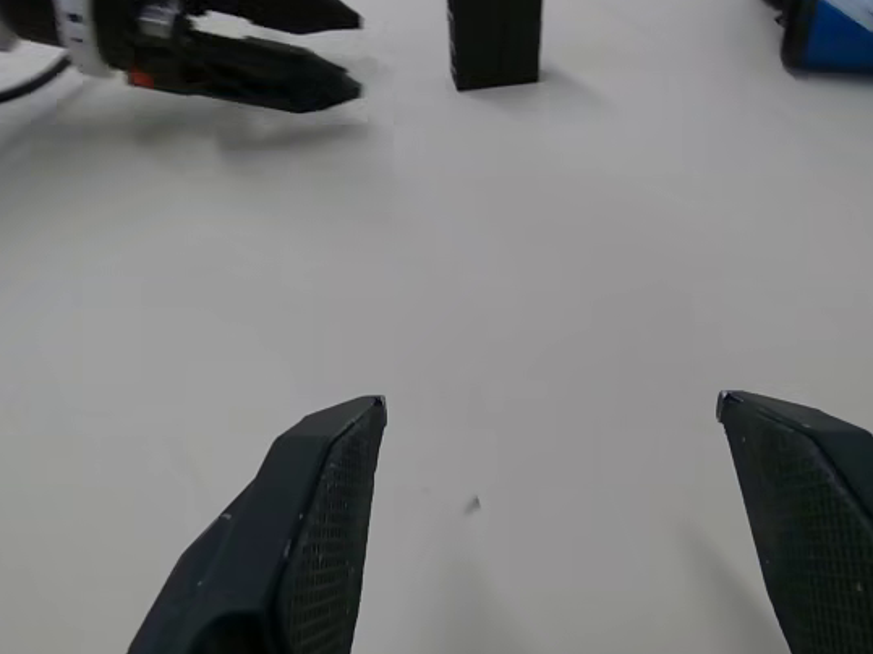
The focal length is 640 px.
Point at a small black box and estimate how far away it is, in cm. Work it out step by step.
Location: (494, 5)
Edges: (451, 29), (540, 29)
Apparent size = 540 - 451 = 89 px
Physical size ≈ 4.6 cm
Depth = focal length × physical size / apparent size = 640 × 4.6 / 89 = 33.1 cm
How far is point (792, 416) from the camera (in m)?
0.09
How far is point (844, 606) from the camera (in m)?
0.07
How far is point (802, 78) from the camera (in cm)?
34.9
